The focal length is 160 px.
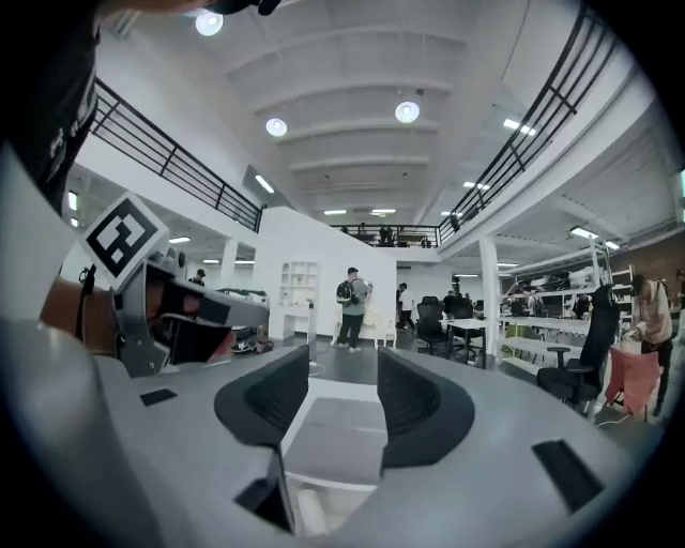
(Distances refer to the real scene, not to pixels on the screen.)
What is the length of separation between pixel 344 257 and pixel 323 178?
408.4 centimetres

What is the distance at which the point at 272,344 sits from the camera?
2741mm

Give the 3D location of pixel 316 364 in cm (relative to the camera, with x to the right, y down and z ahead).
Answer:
(-40.2, 135.4, 214.9)

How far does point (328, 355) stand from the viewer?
8.278 feet

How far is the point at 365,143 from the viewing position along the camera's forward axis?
4.35 metres

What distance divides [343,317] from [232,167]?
14.846ft

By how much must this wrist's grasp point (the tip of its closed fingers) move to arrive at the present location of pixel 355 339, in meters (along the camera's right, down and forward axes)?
(0.231, 1.236, 2.801)

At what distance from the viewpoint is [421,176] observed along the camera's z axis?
522.7 cm

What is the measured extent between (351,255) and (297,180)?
4.61 metres

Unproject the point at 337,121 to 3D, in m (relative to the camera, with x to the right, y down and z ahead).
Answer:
(-0.179, -4.273, 3.642)

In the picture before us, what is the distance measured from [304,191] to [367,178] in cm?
283.8

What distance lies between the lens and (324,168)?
17.726ft

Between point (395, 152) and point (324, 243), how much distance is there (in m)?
3.96

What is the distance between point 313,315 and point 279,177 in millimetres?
5022

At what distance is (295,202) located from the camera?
21.497 ft

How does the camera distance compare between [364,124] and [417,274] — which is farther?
[417,274]

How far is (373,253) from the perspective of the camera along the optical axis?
3.65m

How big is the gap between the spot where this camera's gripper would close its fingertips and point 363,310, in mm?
3014

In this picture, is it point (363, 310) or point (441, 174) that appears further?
point (441, 174)

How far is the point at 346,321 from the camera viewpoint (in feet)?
9.82

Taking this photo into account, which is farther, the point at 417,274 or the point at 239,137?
the point at 417,274

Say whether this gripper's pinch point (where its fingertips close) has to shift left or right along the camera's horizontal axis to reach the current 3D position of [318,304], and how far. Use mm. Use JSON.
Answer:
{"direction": "left", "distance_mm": 574}

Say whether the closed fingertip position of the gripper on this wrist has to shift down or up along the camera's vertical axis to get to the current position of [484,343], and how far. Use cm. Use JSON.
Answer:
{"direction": "down", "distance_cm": 97.7}

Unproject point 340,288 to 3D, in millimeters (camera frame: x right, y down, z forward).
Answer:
(-56, 310, 2914)

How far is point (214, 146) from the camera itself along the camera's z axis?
8.369ft
